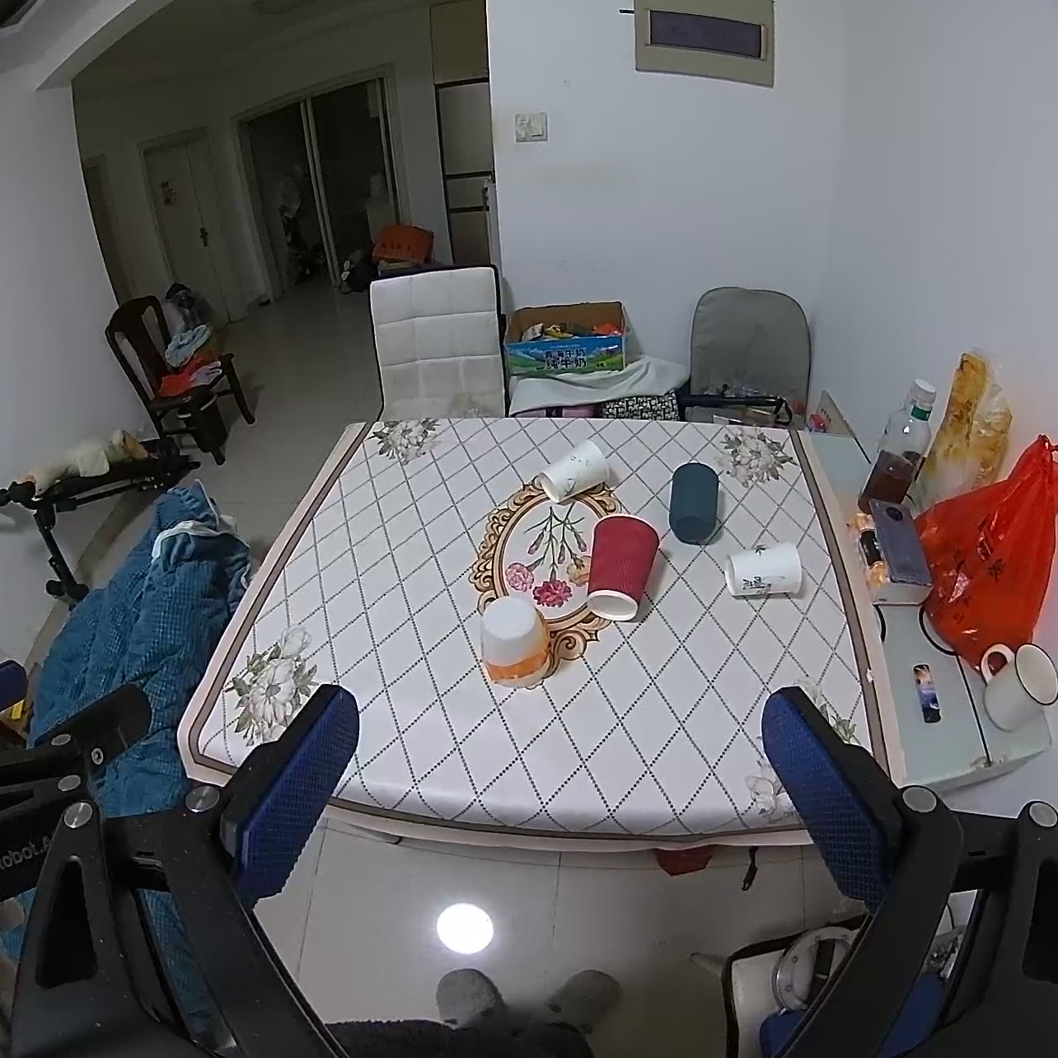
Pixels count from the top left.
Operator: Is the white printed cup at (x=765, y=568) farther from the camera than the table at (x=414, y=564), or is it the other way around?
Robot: The table
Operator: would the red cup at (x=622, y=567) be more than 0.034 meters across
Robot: Yes
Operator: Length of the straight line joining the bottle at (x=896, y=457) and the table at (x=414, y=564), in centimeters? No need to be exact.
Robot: Approx. 71 centimeters
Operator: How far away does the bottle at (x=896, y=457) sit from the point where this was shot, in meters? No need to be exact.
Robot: Approx. 0.61 meters
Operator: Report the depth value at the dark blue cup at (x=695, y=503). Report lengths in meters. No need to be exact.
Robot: Approx. 0.68 meters
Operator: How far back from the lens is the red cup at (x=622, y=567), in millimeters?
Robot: Approx. 595 millimeters
